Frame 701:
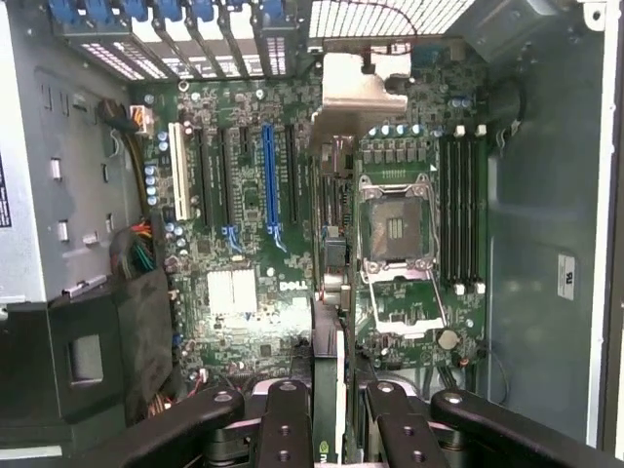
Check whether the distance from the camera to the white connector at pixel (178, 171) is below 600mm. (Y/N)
Y

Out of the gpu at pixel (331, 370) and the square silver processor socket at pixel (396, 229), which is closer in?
The gpu is closest.

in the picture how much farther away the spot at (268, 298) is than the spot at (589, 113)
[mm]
Roughly 145mm.

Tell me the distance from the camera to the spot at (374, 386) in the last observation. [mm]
Approximately 108mm.

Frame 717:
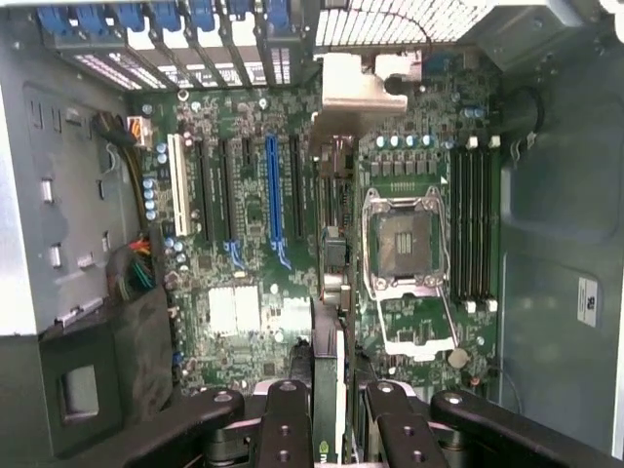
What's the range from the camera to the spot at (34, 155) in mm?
Looks like 211mm.

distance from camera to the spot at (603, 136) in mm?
Approximately 224mm.

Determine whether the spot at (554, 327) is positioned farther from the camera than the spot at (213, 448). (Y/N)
Y

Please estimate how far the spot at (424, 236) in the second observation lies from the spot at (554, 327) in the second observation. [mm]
My estimate is 124mm.

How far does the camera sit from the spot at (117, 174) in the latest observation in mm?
The depth is 309mm.

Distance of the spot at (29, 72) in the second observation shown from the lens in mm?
210mm or so.

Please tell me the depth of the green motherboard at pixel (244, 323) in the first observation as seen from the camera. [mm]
Close to 374mm.

